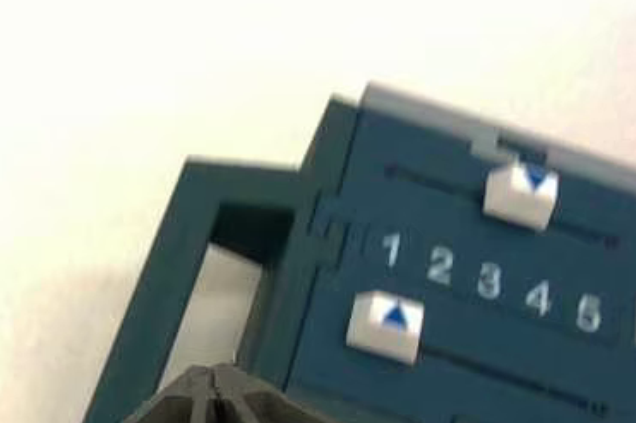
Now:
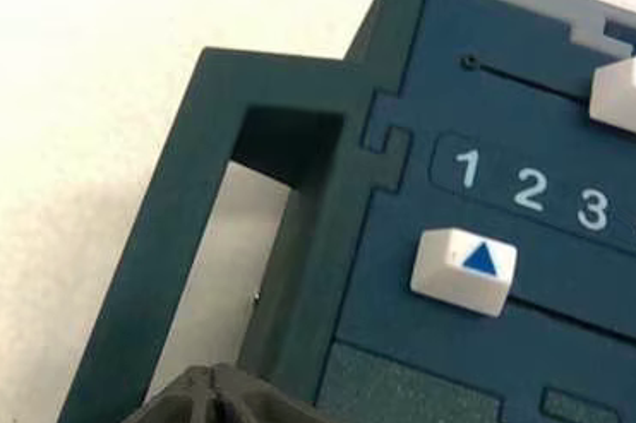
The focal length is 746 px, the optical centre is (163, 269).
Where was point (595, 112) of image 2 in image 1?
[488, 207]
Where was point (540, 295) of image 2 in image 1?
[449, 347]
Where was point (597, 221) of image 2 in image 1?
[492, 291]
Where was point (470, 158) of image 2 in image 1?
[393, 242]
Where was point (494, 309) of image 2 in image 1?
[410, 358]
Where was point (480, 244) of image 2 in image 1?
[395, 305]
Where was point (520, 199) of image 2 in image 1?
[431, 274]
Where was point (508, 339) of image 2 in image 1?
[423, 381]
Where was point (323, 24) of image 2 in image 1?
[288, 133]
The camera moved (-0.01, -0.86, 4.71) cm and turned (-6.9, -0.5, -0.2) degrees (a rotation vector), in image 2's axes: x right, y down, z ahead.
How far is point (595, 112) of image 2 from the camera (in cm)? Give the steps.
Same point in image 1: (488, 207)
Lens distortion: small
With the camera's turn undone = (488, 207) rotated by (6.9, 0.5, 0.2) degrees = (502, 116)
Shift in x = 502 − 595 = -93 px
Pixels from centre = 502 − 163 = 339 px
Depth = (focal length × move right − pixels from centre × move ahead) / shift = (746 × (-0.01) − 339 × 4.71) / (-93) = (-7.46 − 1596.69) / (-93) = -1604.15 / (-93) = 17.2 cm
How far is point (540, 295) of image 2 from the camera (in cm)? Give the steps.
Same point in image 1: (449, 347)
Lens distortion: small
With the camera's turn undone = (449, 347) rotated by (6.9, 0.5, 0.2) degrees = (455, 258)
Shift in x = 455 − 540 = -85 px
Pixels from centre = 455 − 163 = 292 px
Depth = (focal length × move right − pixels from centre × move ahead) / shift = (746 × (-0.01) − 292 × 4.71) / (-85) = (-7.46 − 1375.32) / (-85) = -1382.78 / (-85) = 16.3 cm
